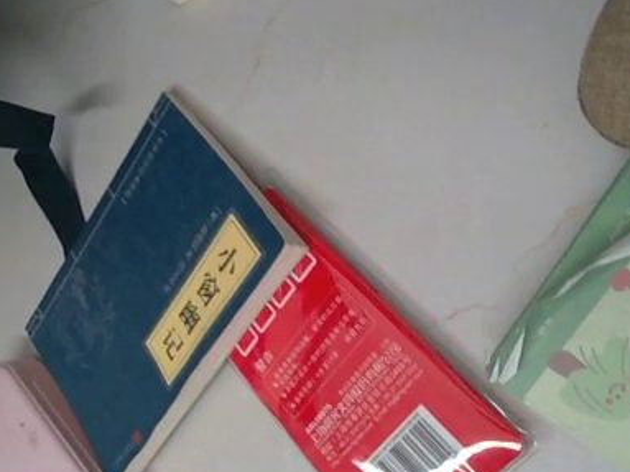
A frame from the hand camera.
1. The blue book near (168, 291) is how far from the camera? Use a full sentence. (Use "NOT_FOUND" if it's out of view.)
The camera sees the blue book near (168, 291) at a depth of 0.330 metres.
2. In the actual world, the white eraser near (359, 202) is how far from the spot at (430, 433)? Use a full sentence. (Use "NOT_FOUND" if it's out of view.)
NOT_FOUND
3. The spot at (415, 245) and the spot at (265, 305): distance? Use a full sentence.
The distance of the spot at (415, 245) from the spot at (265, 305) is about 0.077 metres.
